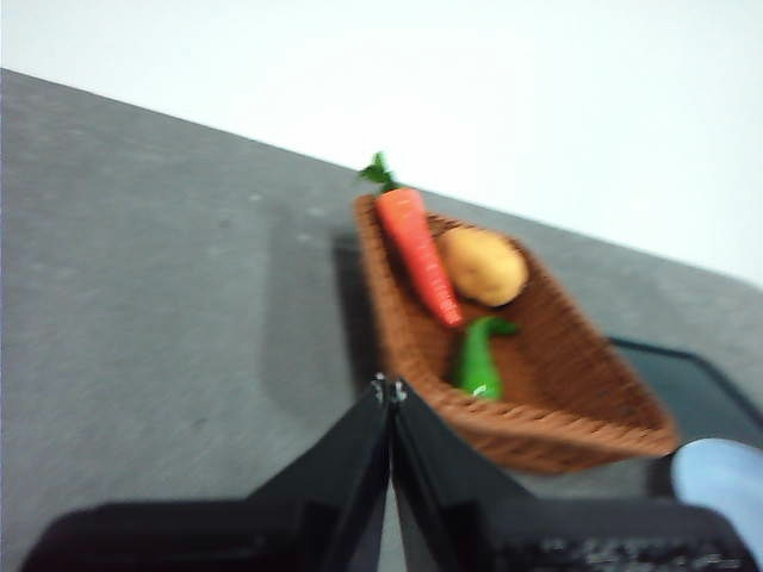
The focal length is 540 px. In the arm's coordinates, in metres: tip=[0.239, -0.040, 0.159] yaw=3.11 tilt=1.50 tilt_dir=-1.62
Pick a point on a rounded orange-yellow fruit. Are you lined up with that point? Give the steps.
Rounded orange-yellow fruit: pixel (482, 265)
Going straight down, the gripper lands: below the picture
Offset right in the picture: about 0.112 m
Offset up in the picture: about 0.350 m
Picture right, in the arm's axes = (cos(yaw), sin(yaw)) = (cos(3.11), sin(3.11)) = (-1.000, 0.032)
Picture up, in the arm's axes = (-sin(yaw), cos(yaw)) = (-0.032, -1.000)
Move = offset right * picture right + offset up * picture up = 0.112 * (-1.000, 0.032) + 0.350 * (-0.032, -1.000) = (-0.123, -0.346) m
Goal = tip + move = (0.239, -0.040) + (-0.123, -0.346) = (0.116, -0.386) m
Distance to move = sqrt((-0.123)^2 + (-0.346)^2) = 0.367 m
Lined up (within 0.02 m)? 0.367 >= 0.02, so no
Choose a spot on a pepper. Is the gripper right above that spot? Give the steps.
Pepper: pixel (477, 356)
Going straight down, the gripper lands: below the picture
Offset right in the picture: about 0.097 m
Offset up in the picture: about 0.221 m
Picture right, in the arm's axes = (cos(yaw), sin(yaw)) = (cos(3.11), sin(3.11)) = (-1.000, 0.032)
Picture up, in the arm's axes = (-sin(yaw), cos(yaw)) = (-0.032, -1.000)
Move = offset right * picture right + offset up * picture up = 0.097 * (-1.000, 0.032) + 0.221 * (-0.032, -1.000) = (-0.104, -0.218) m
Goal = tip + move = (0.239, -0.040) + (-0.104, -0.218) = (0.135, -0.258) m
Distance to move = sqrt((-0.104)^2 + (-0.218)^2) = 0.242 m
Lined up (within 0.02 m)? 0.242 >= 0.02, so no
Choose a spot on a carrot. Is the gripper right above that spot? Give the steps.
Carrot: pixel (417, 250)
Going straight down, the gripper lands: below the picture
Offset right in the picture: about 0.050 m
Offset up in the picture: about 0.336 m
Picture right, in the arm's axes = (cos(yaw), sin(yaw)) = (cos(3.11), sin(3.11)) = (-1.000, 0.032)
Picture up, in the arm's axes = (-sin(yaw), cos(yaw)) = (-0.032, -1.000)
Move = offset right * picture right + offset up * picture up = 0.050 * (-1.000, 0.032) + 0.336 * (-0.032, -1.000) = (-0.061, -0.334) m
Goal = tip + move = (0.239, -0.040) + (-0.061, -0.334) = (0.178, -0.374) m
Distance to move = sqrt((-0.061)^2 + (-0.334)^2) = 0.340 m
Lined up (within 0.02 m)? 0.340 >= 0.02, so no
